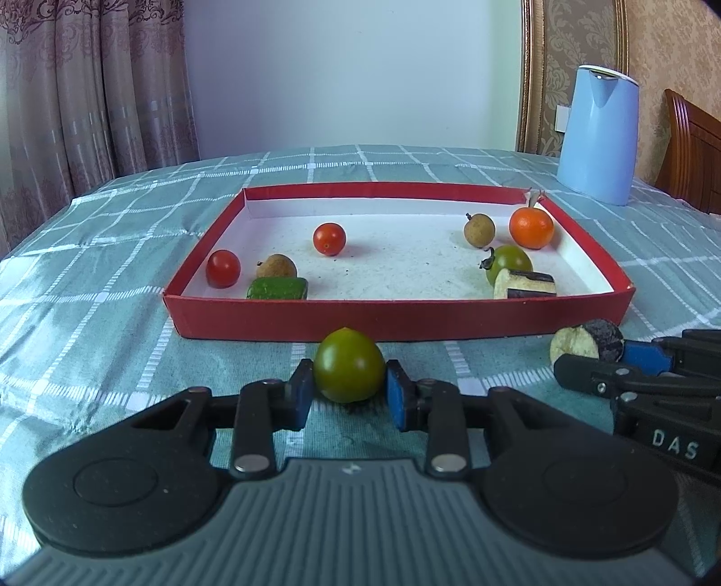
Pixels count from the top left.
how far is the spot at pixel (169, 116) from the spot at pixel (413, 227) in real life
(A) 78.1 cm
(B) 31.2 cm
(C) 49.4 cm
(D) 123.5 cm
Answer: (D) 123.5 cm
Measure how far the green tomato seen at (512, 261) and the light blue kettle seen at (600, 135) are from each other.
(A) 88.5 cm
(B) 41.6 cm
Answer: (B) 41.6 cm
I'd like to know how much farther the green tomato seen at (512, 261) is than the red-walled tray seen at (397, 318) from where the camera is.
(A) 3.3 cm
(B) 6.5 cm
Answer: (A) 3.3 cm
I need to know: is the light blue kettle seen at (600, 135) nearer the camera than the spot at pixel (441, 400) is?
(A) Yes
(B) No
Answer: (B) No
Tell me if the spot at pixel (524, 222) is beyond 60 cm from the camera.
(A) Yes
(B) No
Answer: (B) No
